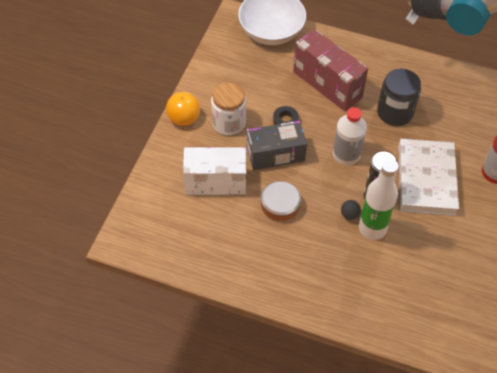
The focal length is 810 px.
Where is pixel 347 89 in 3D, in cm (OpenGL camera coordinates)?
(22.4, 21.8, -183.4)

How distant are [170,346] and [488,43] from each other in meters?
1.55

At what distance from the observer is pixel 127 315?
2.28m

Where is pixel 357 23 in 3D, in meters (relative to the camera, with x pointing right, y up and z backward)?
(0.390, 0.582, -2.906)

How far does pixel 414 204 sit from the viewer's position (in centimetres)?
172.7

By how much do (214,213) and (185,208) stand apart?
6.3 cm

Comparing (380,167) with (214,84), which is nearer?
(380,167)

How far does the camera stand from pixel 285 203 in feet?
5.63

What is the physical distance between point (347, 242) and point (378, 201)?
0.15 m

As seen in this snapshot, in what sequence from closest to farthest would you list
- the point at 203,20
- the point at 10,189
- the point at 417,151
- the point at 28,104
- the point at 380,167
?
the point at 380,167 < the point at 417,151 < the point at 10,189 < the point at 28,104 < the point at 203,20

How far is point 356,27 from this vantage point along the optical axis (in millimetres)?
2896

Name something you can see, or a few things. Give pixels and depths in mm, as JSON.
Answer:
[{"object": "bowl", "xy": [272, 20], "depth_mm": 2051}, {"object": "bottle", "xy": [380, 202], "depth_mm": 1593}]

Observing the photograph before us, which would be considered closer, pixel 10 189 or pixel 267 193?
pixel 267 193

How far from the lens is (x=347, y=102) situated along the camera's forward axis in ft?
6.14

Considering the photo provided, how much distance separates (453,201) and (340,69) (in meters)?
0.39

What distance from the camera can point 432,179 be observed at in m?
1.76

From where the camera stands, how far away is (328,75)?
6.092 feet

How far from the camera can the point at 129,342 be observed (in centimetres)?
223.3
